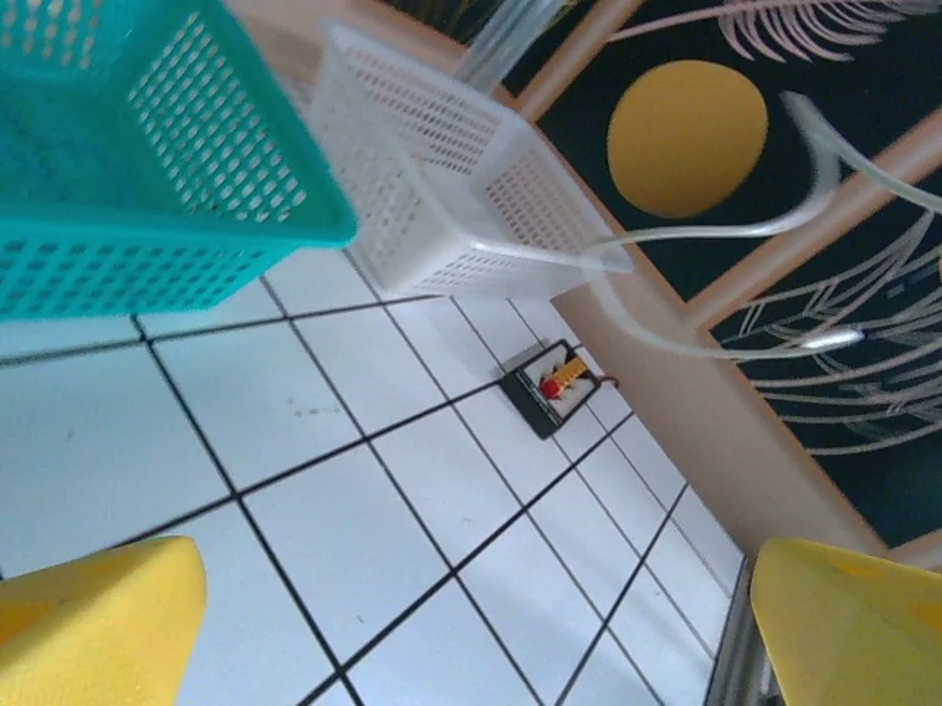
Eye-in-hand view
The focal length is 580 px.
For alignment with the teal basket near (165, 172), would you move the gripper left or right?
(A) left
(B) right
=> (A)
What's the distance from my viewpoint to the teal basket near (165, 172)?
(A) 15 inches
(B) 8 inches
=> (A)
